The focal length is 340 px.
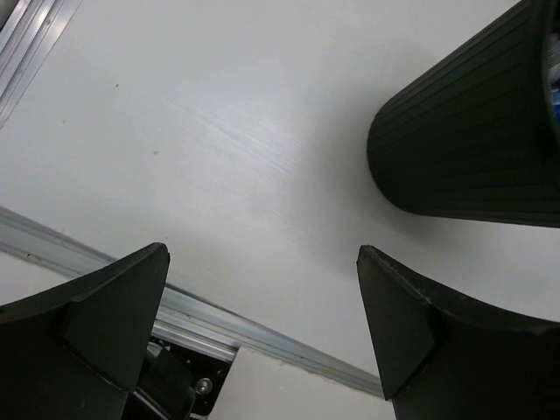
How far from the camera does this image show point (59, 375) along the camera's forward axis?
76mm

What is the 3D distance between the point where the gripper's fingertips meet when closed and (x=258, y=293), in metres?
0.30

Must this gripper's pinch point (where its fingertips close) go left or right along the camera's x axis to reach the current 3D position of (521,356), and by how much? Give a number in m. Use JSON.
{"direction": "right", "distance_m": 0.043}

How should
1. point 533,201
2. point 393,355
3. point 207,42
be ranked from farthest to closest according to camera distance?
1. point 207,42
2. point 533,201
3. point 393,355

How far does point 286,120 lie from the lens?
0.45 meters

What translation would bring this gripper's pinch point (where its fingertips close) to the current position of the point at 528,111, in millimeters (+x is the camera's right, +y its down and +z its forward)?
(175, -84, 75)

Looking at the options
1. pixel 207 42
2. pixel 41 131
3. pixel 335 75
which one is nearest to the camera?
pixel 41 131

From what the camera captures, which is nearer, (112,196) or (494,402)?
(494,402)

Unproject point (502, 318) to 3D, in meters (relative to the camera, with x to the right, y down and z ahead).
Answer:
(0.048, 0.022, 0.071)

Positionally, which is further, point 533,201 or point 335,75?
point 335,75

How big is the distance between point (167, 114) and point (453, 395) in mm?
417

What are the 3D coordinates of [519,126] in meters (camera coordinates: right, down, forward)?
(0.170, -0.060, 0.235)

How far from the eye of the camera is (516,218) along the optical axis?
28.9 centimetres

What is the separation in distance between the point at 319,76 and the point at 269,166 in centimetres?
14.4

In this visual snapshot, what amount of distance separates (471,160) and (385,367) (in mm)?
240

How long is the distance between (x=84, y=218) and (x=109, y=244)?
4.1 cm

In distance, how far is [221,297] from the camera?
43.0 centimetres

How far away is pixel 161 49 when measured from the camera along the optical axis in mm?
418

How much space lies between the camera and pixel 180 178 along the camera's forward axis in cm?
42.1

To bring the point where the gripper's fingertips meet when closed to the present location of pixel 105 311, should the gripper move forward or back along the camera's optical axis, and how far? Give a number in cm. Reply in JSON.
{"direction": "back", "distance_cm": 5.4}

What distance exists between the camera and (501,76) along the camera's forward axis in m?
0.25

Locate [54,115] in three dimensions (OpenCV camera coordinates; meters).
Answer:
(-0.251, -0.112, 0.390)

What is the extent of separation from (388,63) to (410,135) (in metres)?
0.18

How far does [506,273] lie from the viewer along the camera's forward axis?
21.01 inches

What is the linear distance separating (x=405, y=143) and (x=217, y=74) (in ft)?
0.80

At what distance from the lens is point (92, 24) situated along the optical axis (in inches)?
15.74

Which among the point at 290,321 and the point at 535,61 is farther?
the point at 290,321
